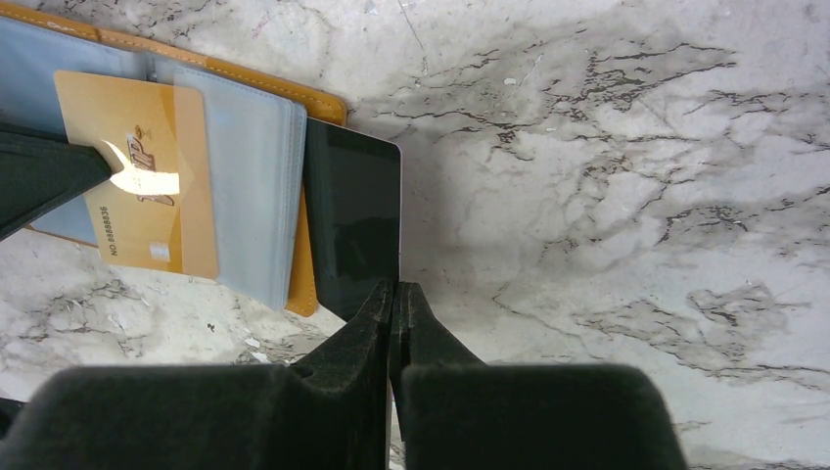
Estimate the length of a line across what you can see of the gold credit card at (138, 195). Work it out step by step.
Actual span ≈ 8.2 cm
Edge pixels: (127, 79), (146, 268)
Span in pixels = √((146 − 127)² + (268 − 79)²) = 190 px
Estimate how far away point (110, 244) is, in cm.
18.9
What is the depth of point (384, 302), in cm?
11.9
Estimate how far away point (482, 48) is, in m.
0.135
